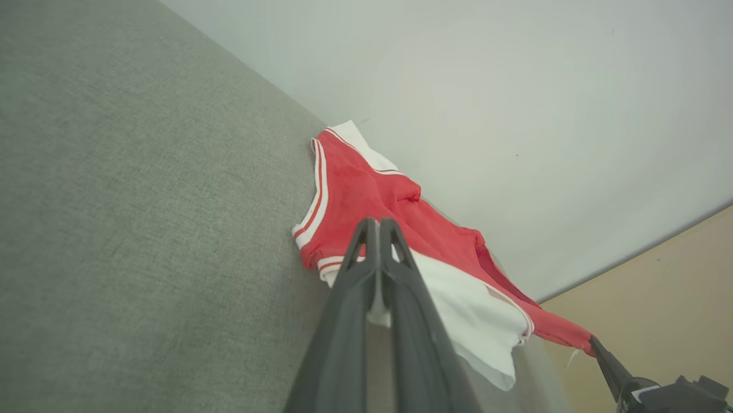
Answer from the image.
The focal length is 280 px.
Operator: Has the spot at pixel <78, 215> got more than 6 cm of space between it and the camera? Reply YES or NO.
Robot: YES
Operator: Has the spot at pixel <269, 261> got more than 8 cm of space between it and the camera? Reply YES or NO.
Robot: YES
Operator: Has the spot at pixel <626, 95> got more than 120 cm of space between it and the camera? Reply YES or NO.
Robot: NO
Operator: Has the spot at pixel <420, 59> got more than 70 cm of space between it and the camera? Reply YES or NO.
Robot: NO
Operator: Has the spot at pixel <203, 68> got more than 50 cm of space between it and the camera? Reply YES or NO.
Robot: NO
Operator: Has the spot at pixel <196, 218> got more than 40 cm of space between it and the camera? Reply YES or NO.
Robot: NO
